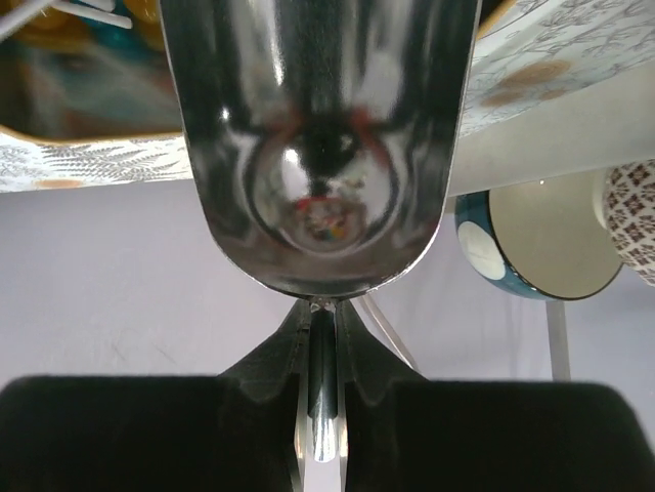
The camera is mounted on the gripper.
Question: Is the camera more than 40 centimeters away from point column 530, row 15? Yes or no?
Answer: No.

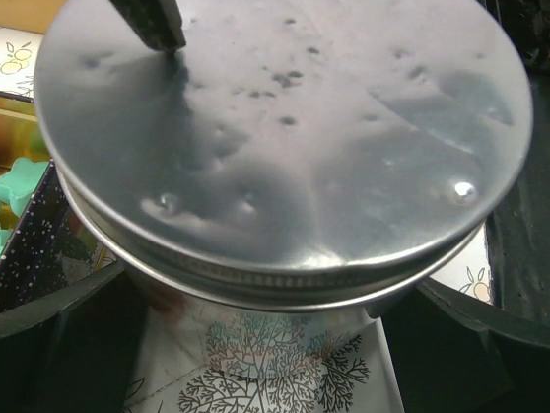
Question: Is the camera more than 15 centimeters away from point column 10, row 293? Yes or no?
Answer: No.

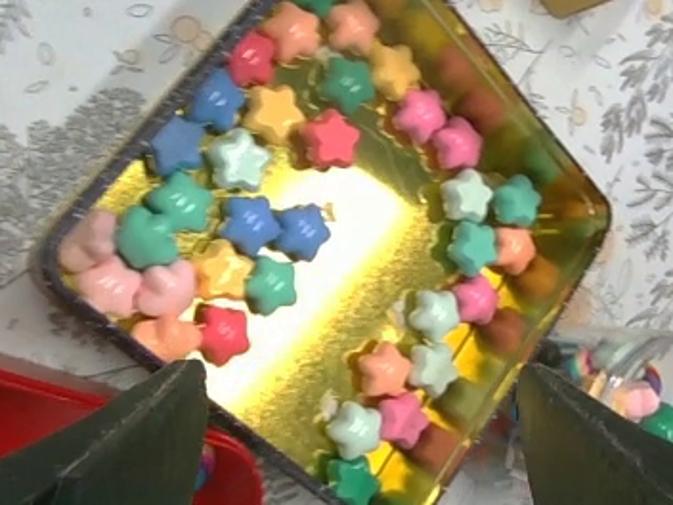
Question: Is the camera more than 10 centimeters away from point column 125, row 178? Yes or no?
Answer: Yes.

